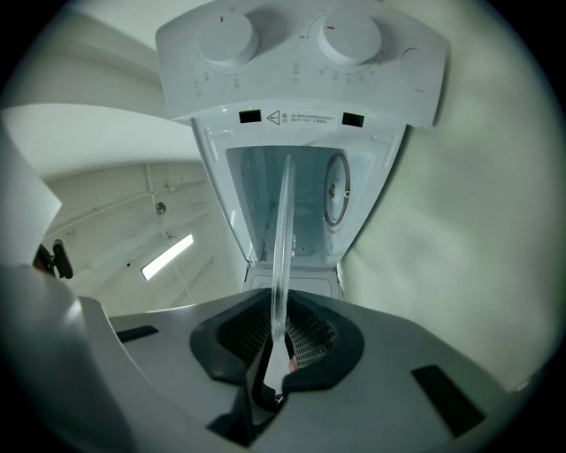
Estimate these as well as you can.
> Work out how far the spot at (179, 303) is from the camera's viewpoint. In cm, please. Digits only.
197.8
